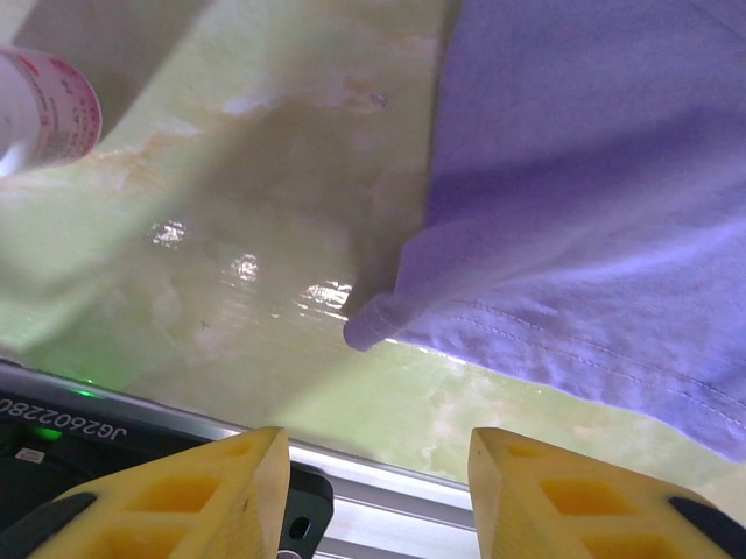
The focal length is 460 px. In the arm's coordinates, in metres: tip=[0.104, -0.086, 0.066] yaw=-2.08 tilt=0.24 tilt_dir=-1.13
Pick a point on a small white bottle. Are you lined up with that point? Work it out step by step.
Small white bottle: pixel (44, 107)
Going straight down, the gripper lands at: (354, 316)
Error right in the image ≈ -0.068 m
Error up in the image ≈ 0.063 m
Image right, in the arm's axes = (cos(yaw), sin(yaw)) = (cos(-2.08), sin(-2.08)) = (-0.487, -0.873)
Image up, in the arm's axes = (-sin(yaw), cos(yaw)) = (0.873, -0.487)
Move = error right · image right + error up · image up = -0.068 · (-0.487, -0.873) + 0.063 · (0.873, -0.487) = (0.088, 0.029) m
Target = tip + move = (0.104, -0.086) + (0.088, 0.029) = (0.192, -0.057) m
Distance to move = √(0.088² + 0.029²) = 0.093 m
Lined up (within 0.02 m)? 0.093 ≥ 0.02, so no
